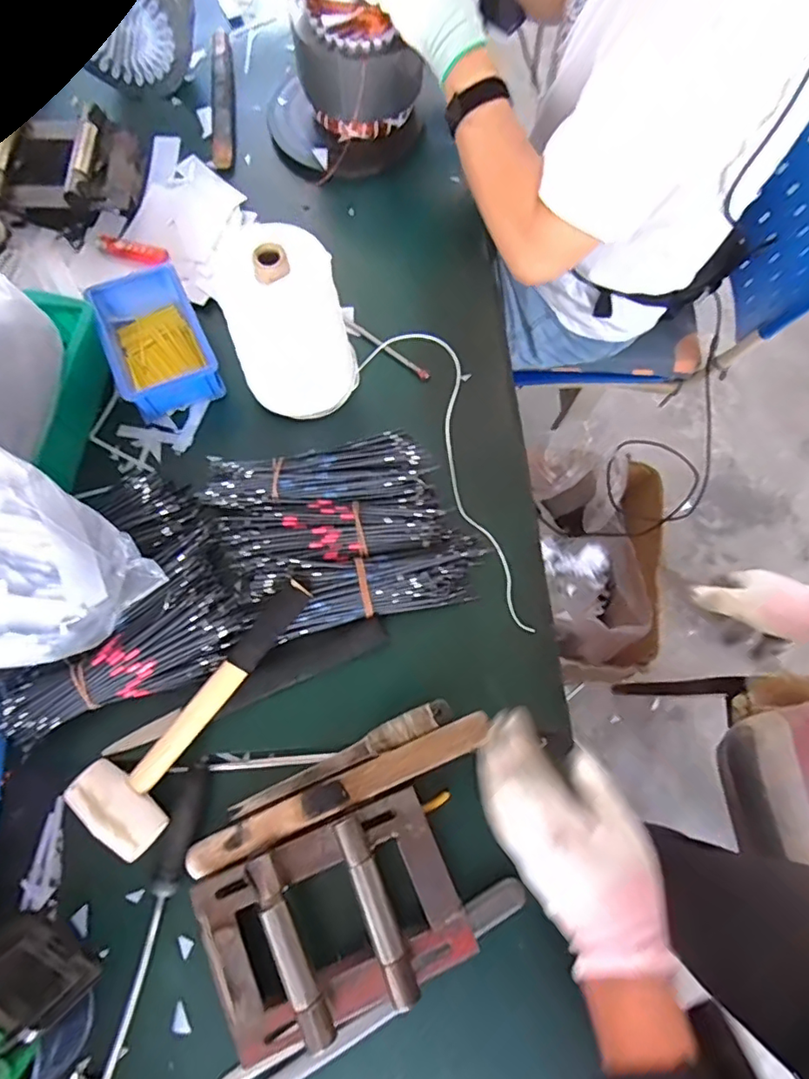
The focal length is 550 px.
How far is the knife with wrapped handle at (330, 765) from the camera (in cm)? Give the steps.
Edge pixels: (230, 815), (448, 707)
True size ≈ 21.8 cm
Apparent size = √((448 − 230)² + (815 − 707)²) = 243 px
Distance from the camera = focal length × true size / apparent size = 550 × 21.8 / 243 = 49.3 cm
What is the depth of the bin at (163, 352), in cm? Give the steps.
Edge pixels: (132, 272), (181, 411)
True size ≈ 15.8 cm
Apparent size = √((181 − 132)² + (411 − 272)²) = 147 px
Distance from the camera = focal length × true size / apparent size = 550 × 15.8 / 147 = 59.1 cm
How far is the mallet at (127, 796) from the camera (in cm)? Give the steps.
Edge pixels: (82, 824), (312, 595)
True size ≈ 28.9 cm
Apparent size = √((312 − 82)² + (824 − 595)²) = 325 px
Distance from the camera = focal length × true size / apparent size = 550 × 28.9 / 325 = 48.9 cm
